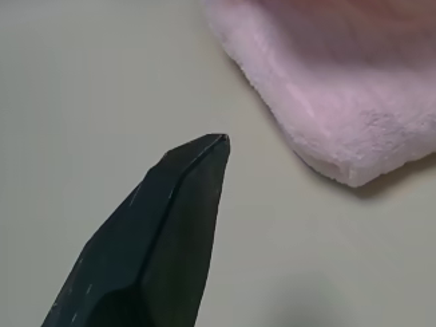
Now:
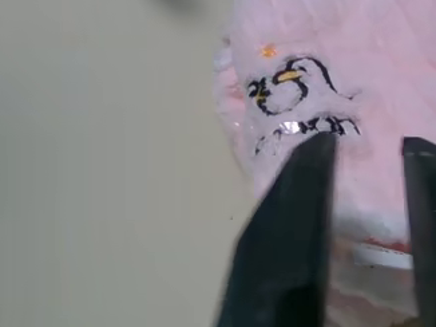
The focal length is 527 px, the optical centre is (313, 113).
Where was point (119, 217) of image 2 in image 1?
[123, 129]
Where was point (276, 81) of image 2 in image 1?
moved
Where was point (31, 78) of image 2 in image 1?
[7, 19]
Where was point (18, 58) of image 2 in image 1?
out of view
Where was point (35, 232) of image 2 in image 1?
[43, 148]
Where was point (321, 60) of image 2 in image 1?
moved
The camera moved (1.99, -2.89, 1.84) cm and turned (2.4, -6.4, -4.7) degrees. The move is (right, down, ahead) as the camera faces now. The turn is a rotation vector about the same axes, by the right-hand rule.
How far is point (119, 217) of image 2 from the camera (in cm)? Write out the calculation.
In image 1: (123, 129)
Lens distortion: small
Corrected for the turn = (123, 129) rotated by (-2.4, 6.4, 4.7) degrees = (185, 137)
Parallax in y = 137 - 217 = -80 px
Pixels from centre = 137 - 113 = 24 px
Depth = (focal length * move down - pixels from centre * move ahead) / parallax = (527 * (-2.89) - 24 * 1.84) / (-80) = (-1523.03 - 44.16) / (-80) = -1567.19 / (-80) = 19.6 cm
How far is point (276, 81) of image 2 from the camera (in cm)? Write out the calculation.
In image 1: it moved, so can't triangulate
Depth by eye ~ 20.5 cm
